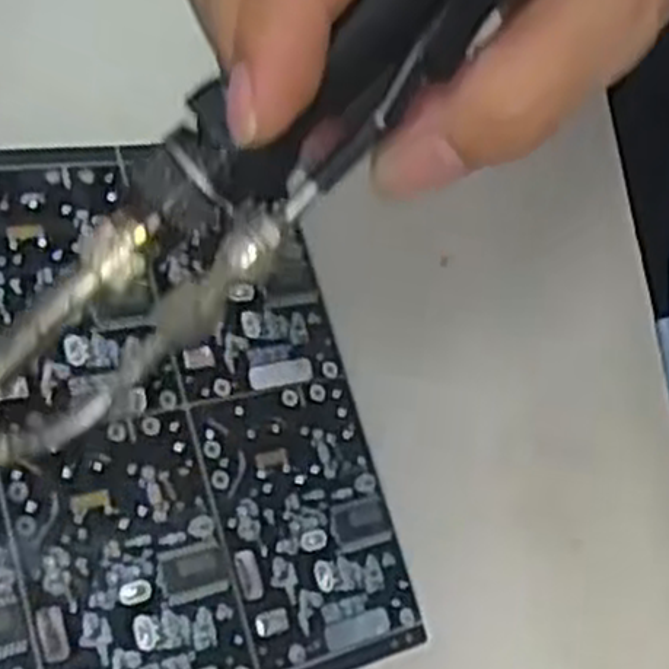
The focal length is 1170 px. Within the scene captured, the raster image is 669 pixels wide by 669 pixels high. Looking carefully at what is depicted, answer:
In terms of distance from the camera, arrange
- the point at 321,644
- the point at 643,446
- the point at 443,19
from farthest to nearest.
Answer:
the point at 643,446, the point at 321,644, the point at 443,19

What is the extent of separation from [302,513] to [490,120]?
11.4 cm

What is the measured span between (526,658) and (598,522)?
0.129ft

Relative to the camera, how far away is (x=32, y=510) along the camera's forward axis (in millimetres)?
255

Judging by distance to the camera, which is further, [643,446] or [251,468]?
[643,446]

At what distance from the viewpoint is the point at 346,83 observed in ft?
0.715

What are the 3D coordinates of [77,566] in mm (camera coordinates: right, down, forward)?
(-54, 49, 256)

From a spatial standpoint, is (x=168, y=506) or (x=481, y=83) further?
(x=168, y=506)

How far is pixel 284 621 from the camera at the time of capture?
0.277m

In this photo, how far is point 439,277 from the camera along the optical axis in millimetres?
324

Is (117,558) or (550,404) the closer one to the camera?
(117,558)

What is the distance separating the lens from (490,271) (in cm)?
32.5

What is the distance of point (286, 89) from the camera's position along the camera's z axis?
19.9 cm

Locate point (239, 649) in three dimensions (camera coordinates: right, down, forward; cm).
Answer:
(-2.1, 7.0, 26.9)

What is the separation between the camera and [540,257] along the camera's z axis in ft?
1.066

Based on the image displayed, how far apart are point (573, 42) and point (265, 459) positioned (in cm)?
12.7

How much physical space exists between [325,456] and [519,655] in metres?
0.073

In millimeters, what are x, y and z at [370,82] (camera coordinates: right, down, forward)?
(7, -47, 217)

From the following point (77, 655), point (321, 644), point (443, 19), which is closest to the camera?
point (443, 19)

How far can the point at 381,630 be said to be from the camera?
0.289 metres

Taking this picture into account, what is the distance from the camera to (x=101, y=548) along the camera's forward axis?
0.854 feet

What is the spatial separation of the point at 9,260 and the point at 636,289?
16.7 centimetres

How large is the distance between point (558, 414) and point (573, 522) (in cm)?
2.8
